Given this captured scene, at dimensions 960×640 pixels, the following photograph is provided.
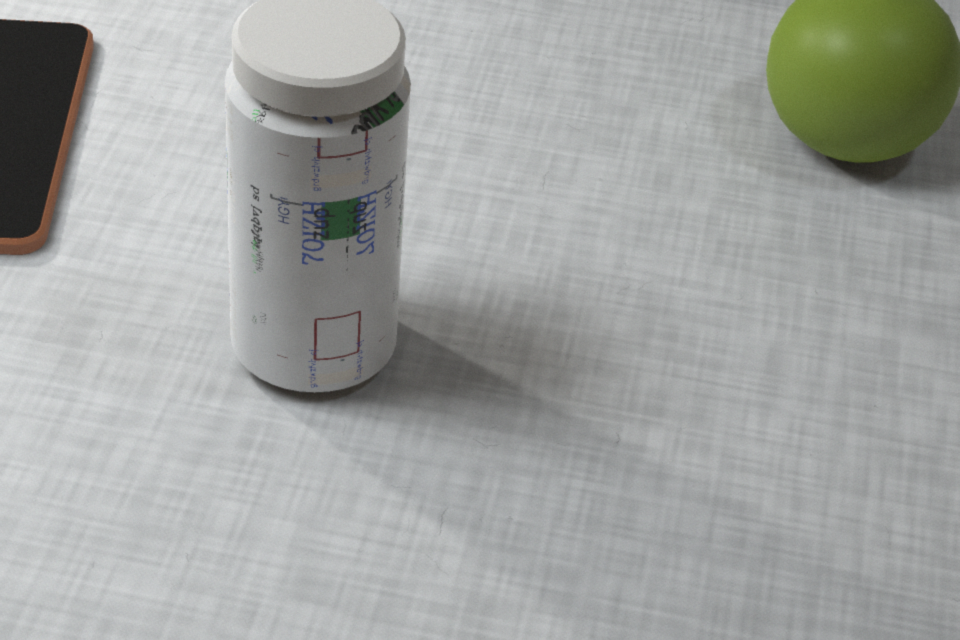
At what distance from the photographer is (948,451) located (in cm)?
72.0

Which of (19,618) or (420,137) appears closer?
(19,618)

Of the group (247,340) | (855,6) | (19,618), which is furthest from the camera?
(855,6)

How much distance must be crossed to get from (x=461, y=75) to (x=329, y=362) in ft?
0.71

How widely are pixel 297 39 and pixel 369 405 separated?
0.15m

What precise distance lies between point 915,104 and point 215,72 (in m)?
0.30

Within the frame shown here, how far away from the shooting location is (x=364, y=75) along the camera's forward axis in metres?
0.63

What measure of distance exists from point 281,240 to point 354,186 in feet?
0.11

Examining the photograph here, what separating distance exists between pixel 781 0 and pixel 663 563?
365 millimetres

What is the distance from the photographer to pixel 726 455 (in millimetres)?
711

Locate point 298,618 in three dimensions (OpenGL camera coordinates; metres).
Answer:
(-0.059, -0.098, -0.642)

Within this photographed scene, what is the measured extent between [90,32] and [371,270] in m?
0.25

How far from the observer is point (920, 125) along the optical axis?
809mm

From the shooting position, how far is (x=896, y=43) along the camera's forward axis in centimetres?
79.4

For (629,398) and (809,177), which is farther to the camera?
(809,177)

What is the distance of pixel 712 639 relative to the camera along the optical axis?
0.65 metres

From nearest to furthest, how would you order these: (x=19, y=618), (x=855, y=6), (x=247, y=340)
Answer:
(x=19, y=618)
(x=247, y=340)
(x=855, y=6)

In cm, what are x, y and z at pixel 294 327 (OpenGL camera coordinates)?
(-6.5, -0.3, -69.1)

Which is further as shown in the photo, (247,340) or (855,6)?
(855,6)

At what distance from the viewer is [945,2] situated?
946 millimetres

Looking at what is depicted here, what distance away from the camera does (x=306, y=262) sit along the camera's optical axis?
0.67 m

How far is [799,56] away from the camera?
2.649 feet

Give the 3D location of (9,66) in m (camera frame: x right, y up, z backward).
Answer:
(-0.202, 0.109, -0.841)
